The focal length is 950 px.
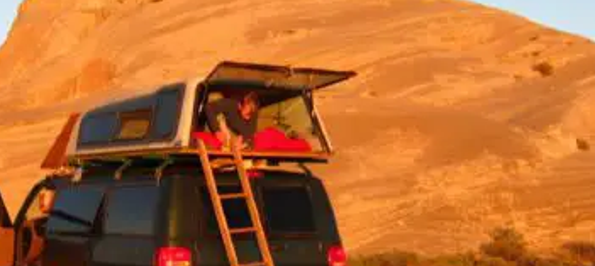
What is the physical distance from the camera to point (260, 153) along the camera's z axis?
8856mm

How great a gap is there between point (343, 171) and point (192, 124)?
16410 mm

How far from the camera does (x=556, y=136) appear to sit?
2690 centimetres

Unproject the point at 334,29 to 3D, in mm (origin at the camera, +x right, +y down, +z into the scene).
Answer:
(1436, -4025, 37346)

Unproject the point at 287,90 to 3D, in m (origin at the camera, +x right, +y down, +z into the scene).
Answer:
(-0.11, -0.44, 10.01)

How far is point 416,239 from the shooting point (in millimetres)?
22348

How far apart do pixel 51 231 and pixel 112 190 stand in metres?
1.36

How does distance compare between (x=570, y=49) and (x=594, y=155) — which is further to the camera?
(x=570, y=49)

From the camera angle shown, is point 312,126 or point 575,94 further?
point 575,94

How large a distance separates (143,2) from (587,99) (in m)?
23.4

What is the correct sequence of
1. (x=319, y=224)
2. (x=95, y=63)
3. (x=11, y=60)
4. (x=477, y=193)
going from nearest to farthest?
1. (x=319, y=224)
2. (x=477, y=193)
3. (x=95, y=63)
4. (x=11, y=60)

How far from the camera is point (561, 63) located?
113 feet

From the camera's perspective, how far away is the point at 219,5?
137ft

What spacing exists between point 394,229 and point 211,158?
14.6 metres

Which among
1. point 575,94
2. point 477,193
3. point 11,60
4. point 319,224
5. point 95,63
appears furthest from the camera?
point 11,60

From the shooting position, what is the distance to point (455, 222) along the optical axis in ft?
76.1

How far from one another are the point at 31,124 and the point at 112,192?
864 inches

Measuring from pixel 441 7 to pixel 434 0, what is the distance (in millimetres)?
1719

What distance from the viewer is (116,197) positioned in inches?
346

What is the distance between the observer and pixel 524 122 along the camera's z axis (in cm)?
2833

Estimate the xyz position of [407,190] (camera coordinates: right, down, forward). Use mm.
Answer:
(2776, 1462, 24246)

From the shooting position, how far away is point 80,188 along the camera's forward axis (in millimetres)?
9524

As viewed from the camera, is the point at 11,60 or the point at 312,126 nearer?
the point at 312,126
